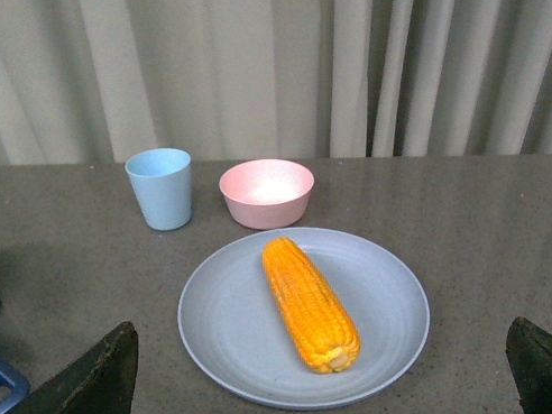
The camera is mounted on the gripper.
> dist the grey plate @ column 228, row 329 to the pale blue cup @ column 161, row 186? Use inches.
7.7 inches
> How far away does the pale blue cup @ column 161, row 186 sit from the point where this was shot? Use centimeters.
51.3 centimeters
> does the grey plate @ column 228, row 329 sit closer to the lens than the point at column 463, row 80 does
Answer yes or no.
yes
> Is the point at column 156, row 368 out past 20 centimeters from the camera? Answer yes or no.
yes
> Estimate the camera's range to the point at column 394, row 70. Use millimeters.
649 millimeters
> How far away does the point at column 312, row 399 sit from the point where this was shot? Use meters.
0.334 meters
